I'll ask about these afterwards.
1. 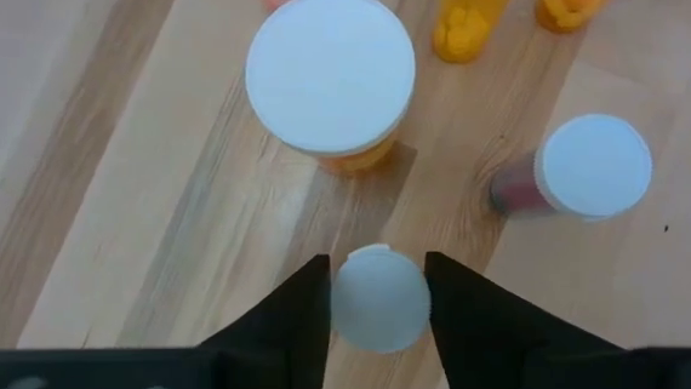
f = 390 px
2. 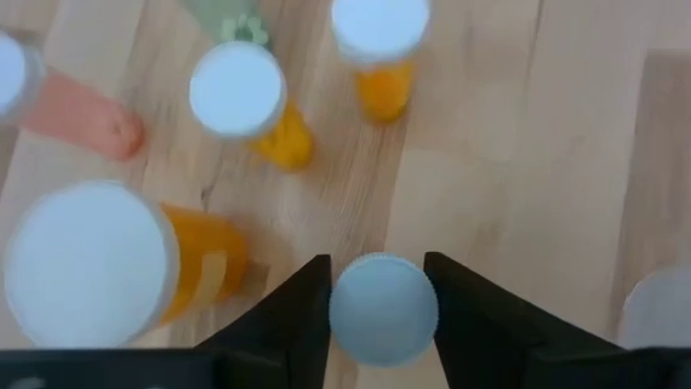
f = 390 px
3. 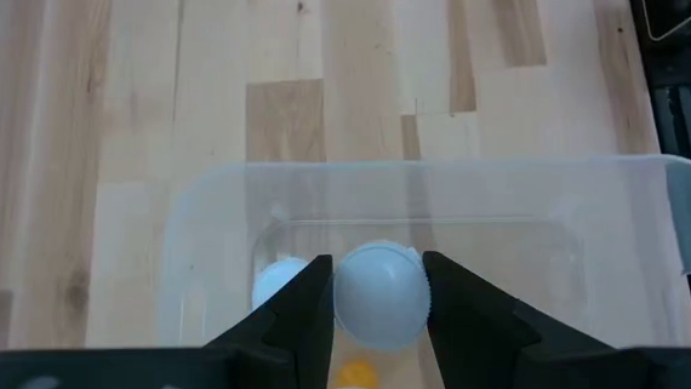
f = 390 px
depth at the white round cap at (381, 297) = 4 inches.
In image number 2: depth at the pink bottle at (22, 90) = 4 inches.
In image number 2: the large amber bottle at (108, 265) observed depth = 4 inches.
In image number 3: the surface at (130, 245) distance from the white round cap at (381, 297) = 7 inches.
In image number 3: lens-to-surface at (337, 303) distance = 4 inches.
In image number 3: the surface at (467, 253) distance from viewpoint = 8 inches.
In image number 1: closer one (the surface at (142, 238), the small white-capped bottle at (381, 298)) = The small white-capped bottle at (381, 298).
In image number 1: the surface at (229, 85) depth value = 7 inches.
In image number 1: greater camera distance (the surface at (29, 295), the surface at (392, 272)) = The surface at (29, 295).
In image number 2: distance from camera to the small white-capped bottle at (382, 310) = 4 inches.
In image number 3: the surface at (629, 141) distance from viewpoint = 9 inches.
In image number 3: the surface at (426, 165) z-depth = 9 inches.
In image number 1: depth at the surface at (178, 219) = 7 inches.
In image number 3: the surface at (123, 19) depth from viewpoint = 10 inches.
